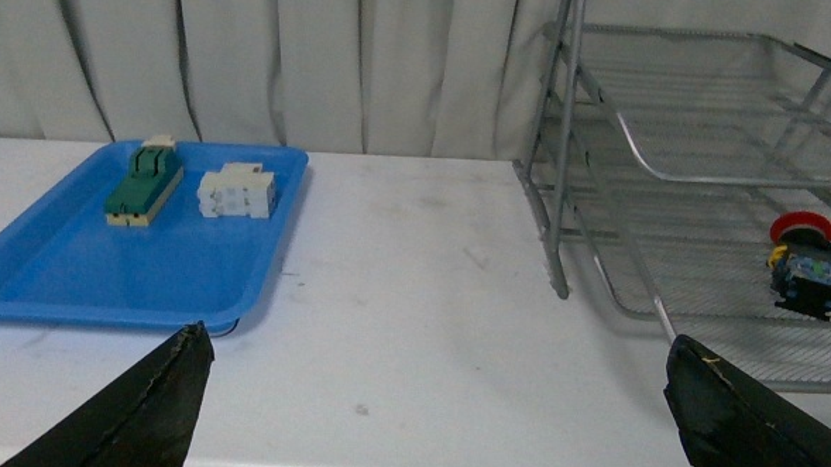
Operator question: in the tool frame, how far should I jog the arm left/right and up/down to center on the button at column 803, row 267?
right by 27.1 centimeters, then down by 14.6 centimeters
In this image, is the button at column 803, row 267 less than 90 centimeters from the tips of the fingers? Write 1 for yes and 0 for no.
1
